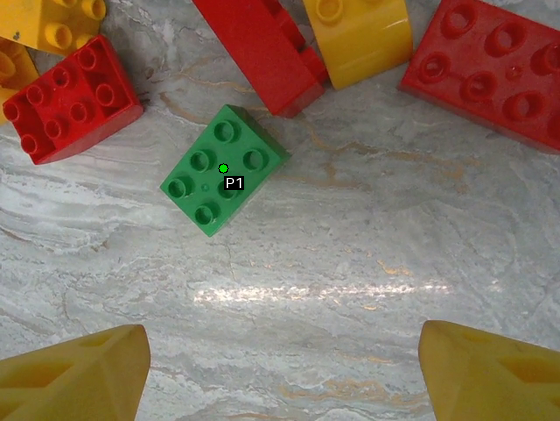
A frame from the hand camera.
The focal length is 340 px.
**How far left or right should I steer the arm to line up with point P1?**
2.5 cm left

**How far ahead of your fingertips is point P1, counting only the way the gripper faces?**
6.6 cm

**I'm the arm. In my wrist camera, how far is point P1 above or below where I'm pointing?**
2.7 cm up

